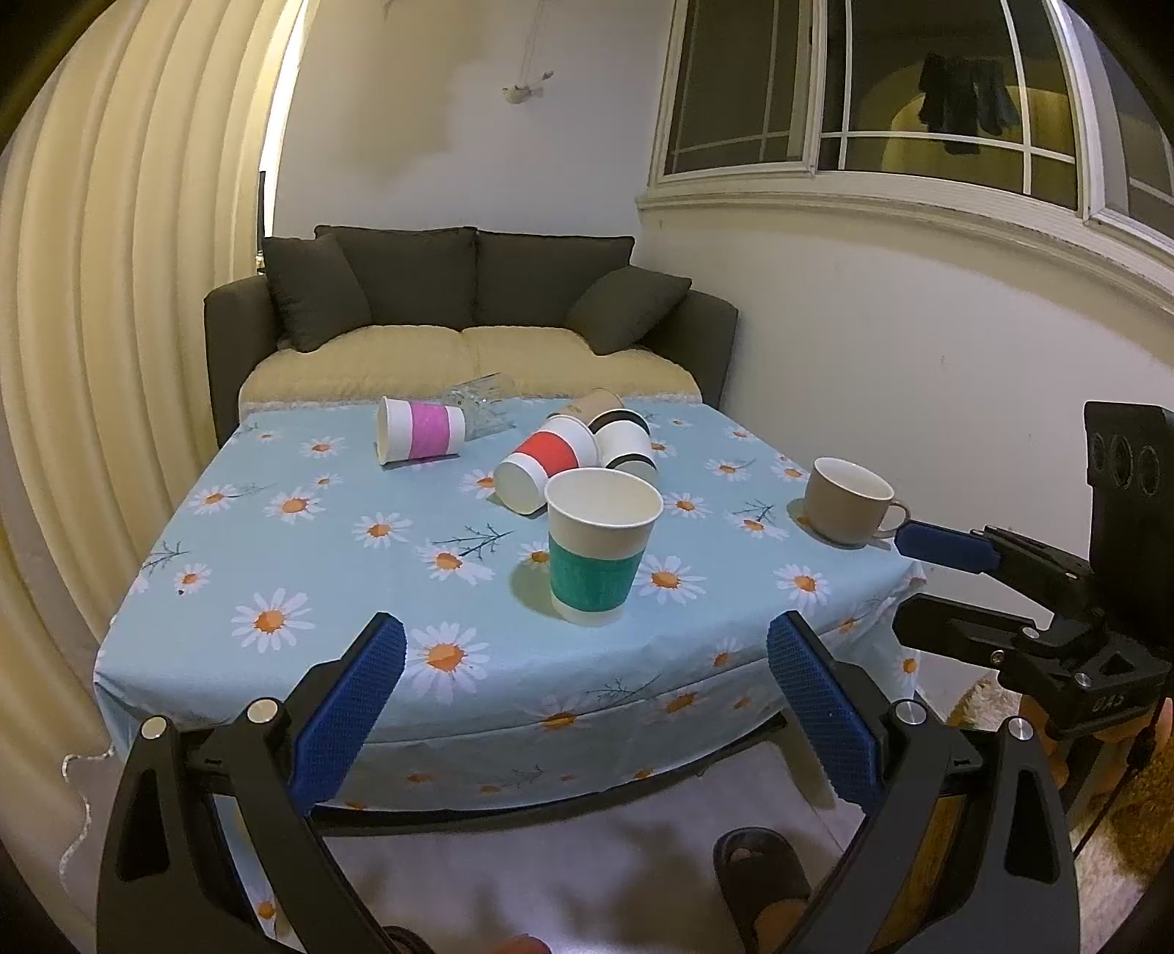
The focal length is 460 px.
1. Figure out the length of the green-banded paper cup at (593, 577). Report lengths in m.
0.11 m
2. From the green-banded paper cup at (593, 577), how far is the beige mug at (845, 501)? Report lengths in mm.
291 mm
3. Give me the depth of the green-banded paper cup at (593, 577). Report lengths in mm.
278 mm
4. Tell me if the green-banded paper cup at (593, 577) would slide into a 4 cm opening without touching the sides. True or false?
false
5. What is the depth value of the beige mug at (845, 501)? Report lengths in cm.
41 cm
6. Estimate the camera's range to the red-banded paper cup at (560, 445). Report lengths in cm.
42 cm
